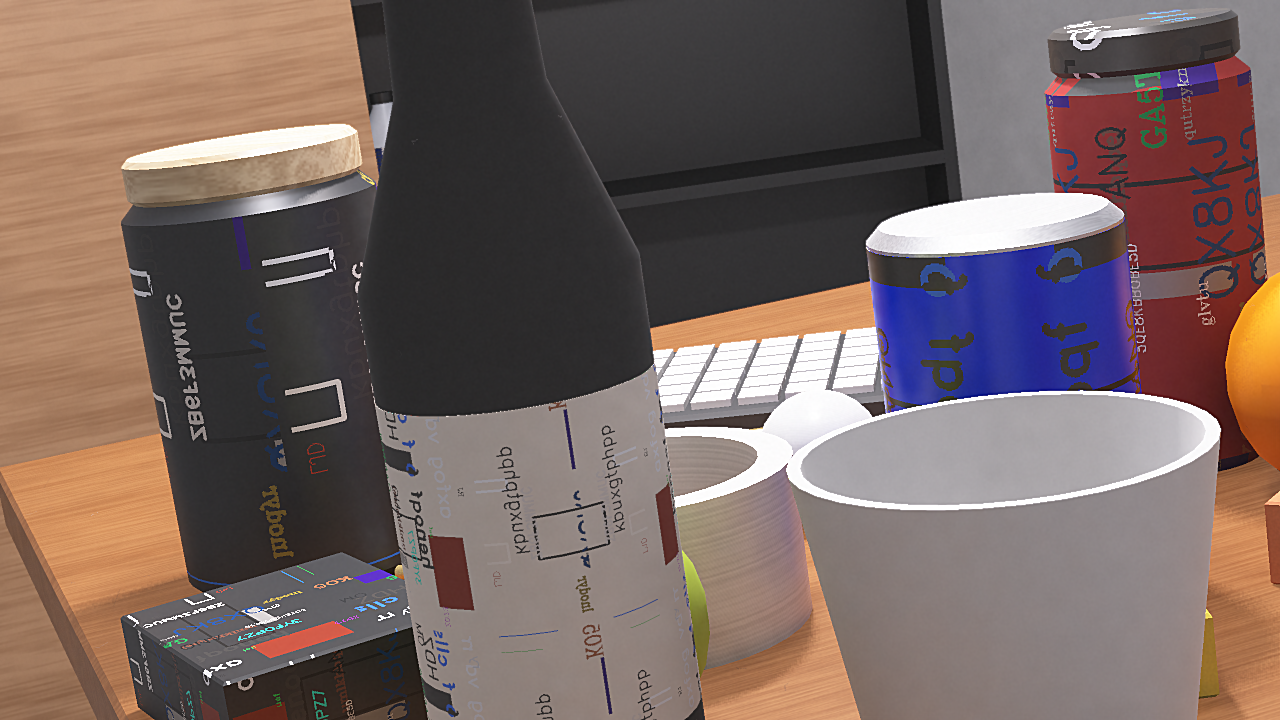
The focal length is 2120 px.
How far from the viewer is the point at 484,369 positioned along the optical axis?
0.419 meters

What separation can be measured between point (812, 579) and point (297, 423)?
0.176 m

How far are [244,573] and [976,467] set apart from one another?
0.300 metres

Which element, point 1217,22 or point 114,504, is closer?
point 1217,22

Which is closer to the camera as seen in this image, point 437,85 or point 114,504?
point 437,85

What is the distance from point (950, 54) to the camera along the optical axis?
4.633 metres

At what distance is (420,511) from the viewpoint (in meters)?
0.434

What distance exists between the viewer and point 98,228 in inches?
68.38

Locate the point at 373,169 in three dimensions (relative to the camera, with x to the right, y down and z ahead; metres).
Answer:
(-0.229, -0.163, 1.816)

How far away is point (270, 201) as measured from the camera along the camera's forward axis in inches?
26.84

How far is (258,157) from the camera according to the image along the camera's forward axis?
679 millimetres

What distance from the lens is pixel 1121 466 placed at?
480mm

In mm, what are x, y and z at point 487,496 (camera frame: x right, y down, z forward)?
(-31, 27, 425)

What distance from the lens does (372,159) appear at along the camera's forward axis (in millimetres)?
1815

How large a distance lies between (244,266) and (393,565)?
114 millimetres

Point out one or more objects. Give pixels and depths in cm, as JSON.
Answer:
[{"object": "box", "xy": [281, 648], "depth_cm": 57.0}]

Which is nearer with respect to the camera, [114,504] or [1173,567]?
[1173,567]

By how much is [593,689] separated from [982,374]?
0.637 feet
